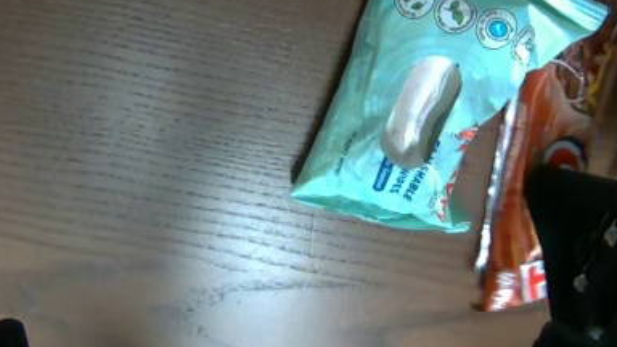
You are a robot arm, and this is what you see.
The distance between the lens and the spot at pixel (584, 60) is 20.8 centimetres.
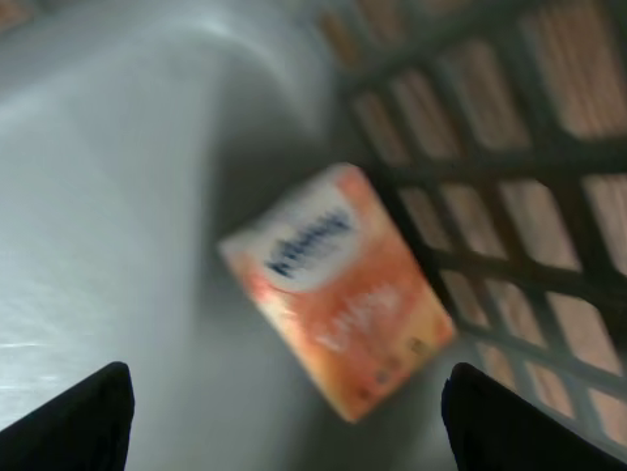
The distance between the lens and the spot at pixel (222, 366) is 15.5 centimetres.
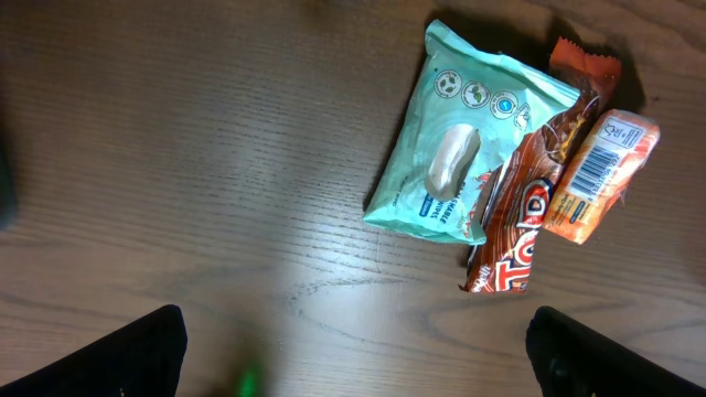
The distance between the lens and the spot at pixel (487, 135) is 18.4 centimetres.
